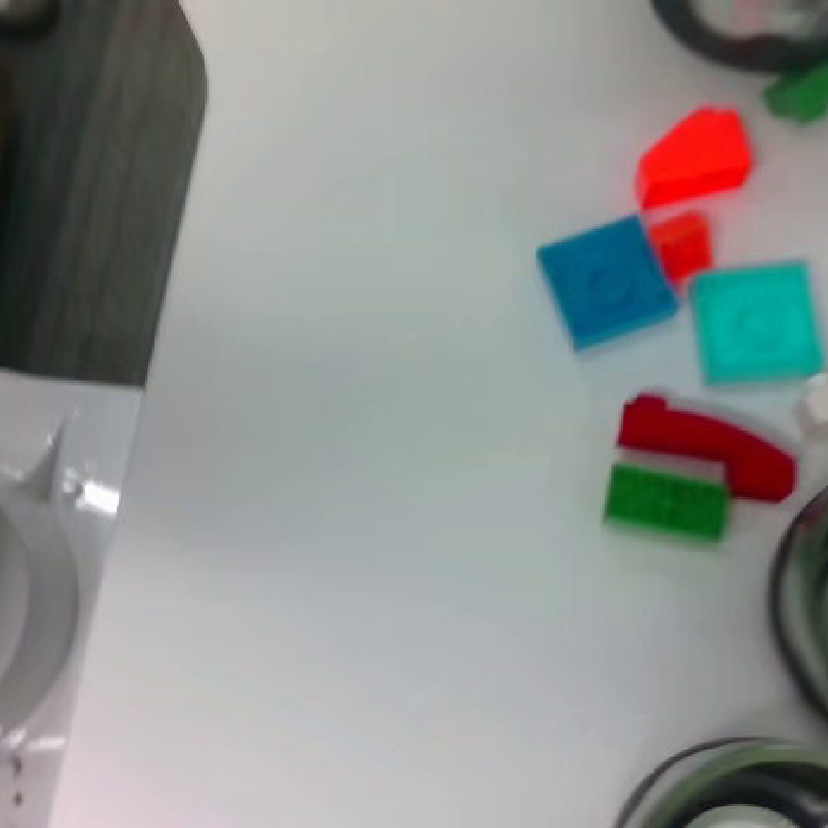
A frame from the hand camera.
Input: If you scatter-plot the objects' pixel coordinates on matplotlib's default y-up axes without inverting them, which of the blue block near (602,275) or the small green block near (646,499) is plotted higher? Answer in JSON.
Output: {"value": "the small green block"}
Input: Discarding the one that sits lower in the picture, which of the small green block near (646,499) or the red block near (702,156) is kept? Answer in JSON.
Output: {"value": "the red block"}
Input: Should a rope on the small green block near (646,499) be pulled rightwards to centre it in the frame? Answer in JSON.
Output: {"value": "no"}
